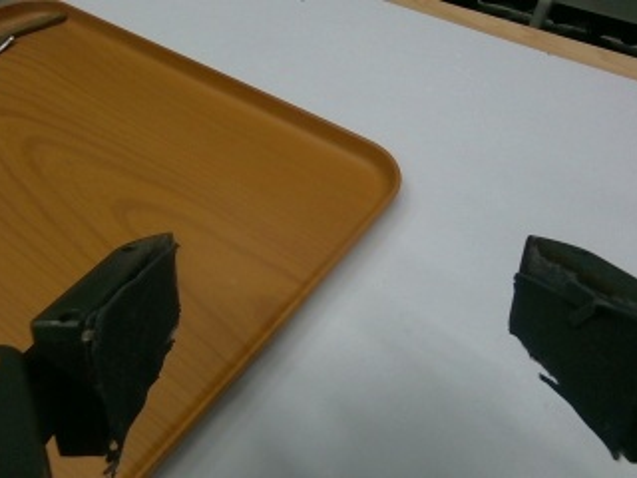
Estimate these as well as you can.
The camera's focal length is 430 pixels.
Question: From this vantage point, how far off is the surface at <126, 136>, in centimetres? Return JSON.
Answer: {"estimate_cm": 26.6}

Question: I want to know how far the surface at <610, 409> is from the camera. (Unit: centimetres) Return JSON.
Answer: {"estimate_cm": 7.2}

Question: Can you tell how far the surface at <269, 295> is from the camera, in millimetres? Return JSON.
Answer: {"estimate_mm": 199}

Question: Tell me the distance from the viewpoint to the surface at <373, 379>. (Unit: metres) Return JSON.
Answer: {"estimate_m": 0.179}

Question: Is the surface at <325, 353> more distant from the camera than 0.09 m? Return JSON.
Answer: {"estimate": true}

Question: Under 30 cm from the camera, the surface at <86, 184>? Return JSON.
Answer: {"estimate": true}

